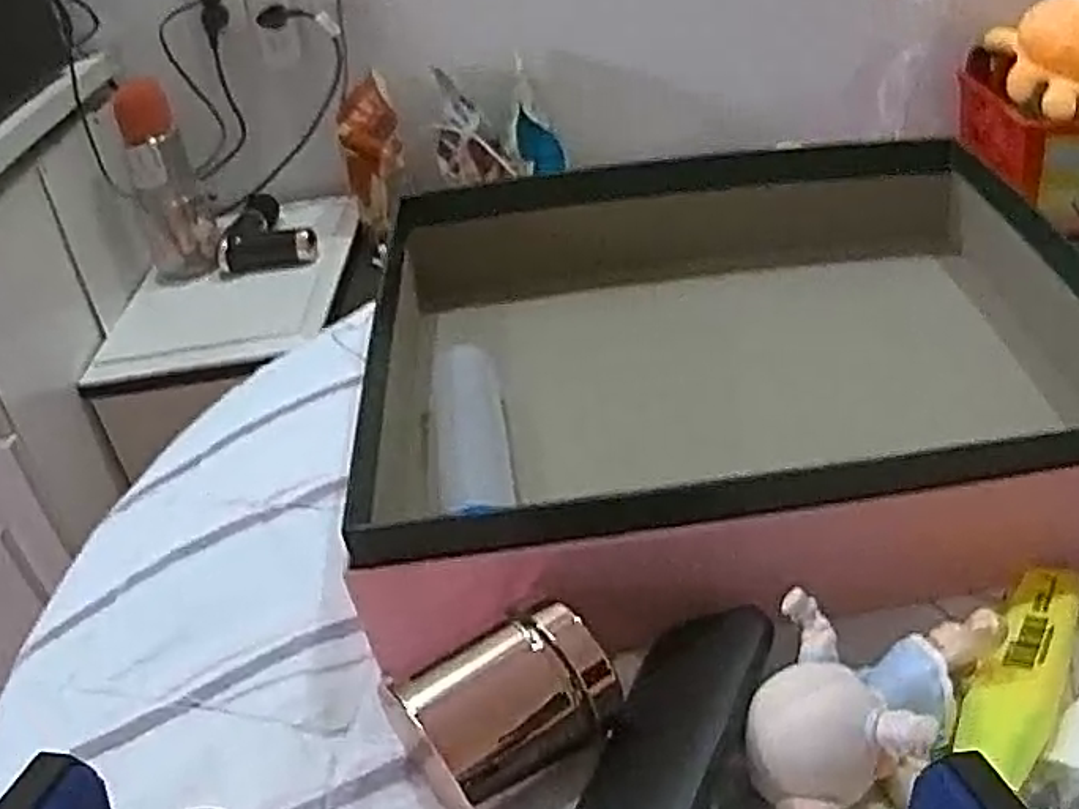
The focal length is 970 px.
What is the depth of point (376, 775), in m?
0.268
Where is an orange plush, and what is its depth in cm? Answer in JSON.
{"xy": [1068, 49], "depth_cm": 92.5}
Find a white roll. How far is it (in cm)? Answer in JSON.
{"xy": [472, 423], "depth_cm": 35.0}
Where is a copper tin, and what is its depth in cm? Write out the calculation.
Position in the image: (507, 705)
Endpoints: (418, 758), (606, 655)
Span in pixels = sqrt((606 - 418)^2 + (758 - 655)^2) = 214 px
Physical span: about 5.5 cm
Depth = focal length * physical span / span in pixels = 970 * 5.5 / 214 = 24.9 cm
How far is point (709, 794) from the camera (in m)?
0.223
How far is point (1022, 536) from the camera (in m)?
0.269
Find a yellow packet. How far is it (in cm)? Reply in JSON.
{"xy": [1022, 688], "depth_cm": 22.7}
